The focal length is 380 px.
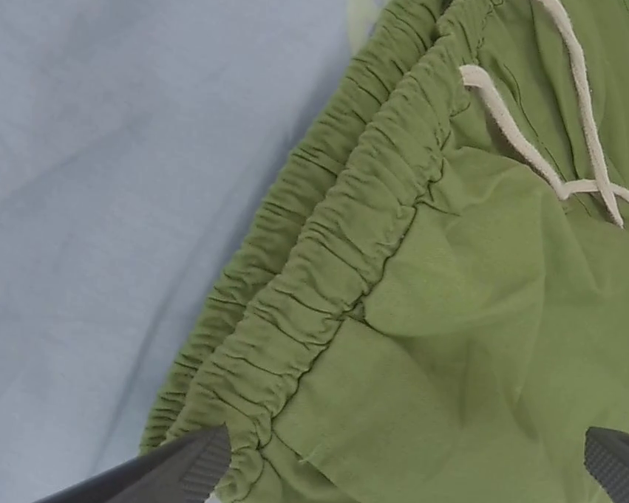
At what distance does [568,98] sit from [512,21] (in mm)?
55

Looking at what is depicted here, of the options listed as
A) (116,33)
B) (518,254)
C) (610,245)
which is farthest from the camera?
(610,245)

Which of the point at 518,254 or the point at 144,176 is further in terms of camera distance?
the point at 518,254

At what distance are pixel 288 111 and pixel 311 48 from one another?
0.078ft

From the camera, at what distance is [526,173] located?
0.138m

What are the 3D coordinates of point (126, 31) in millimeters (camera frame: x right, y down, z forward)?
(-54, -59, 94)

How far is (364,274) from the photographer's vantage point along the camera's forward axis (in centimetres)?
11.4

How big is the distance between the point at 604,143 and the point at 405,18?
18.1 centimetres

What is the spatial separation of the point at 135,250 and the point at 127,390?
0.039 metres

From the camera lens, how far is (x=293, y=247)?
110 mm

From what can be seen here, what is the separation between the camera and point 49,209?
91 millimetres

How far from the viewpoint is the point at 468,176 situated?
0.130m

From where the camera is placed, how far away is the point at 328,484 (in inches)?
4.70

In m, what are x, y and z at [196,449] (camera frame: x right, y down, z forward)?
(-0.029, 0.045, 0.083)

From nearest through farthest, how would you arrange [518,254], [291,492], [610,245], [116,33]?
[116,33] → [291,492] → [518,254] → [610,245]

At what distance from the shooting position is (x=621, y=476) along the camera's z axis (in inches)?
2.46

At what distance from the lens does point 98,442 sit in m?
0.099

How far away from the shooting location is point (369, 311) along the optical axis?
0.118 m

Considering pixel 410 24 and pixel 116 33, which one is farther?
pixel 410 24

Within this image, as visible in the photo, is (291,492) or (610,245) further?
(610,245)

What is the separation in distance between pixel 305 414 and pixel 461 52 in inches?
5.33

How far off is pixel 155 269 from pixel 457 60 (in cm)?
12.0

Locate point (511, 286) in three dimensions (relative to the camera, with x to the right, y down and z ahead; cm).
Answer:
(7.5, 1.4, 13.4)
